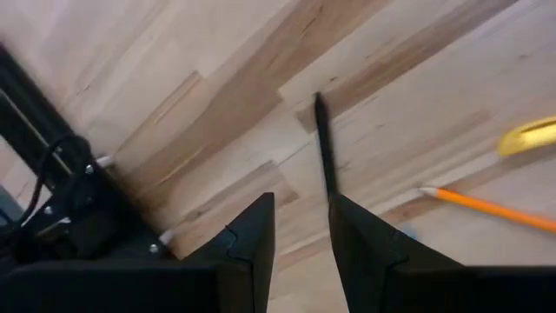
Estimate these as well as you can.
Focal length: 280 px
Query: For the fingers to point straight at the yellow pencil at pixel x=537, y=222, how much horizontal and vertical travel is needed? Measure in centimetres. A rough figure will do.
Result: Adjust 17 cm to the right and 6 cm down.
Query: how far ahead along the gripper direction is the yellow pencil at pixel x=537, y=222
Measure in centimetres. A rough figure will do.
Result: Still 8 cm.
